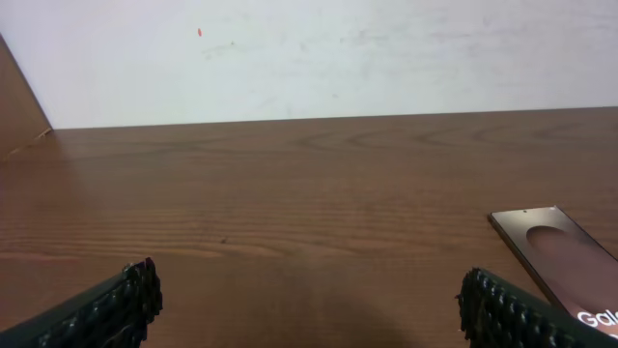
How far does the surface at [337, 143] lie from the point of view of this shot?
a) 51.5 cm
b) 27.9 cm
a
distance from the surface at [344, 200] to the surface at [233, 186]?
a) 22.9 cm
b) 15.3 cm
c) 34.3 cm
b
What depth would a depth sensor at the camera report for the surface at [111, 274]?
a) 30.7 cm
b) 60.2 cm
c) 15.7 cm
a
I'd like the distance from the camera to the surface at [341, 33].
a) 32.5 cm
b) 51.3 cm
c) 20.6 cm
b
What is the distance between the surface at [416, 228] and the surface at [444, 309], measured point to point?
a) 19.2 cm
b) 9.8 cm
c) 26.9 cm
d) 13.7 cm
b
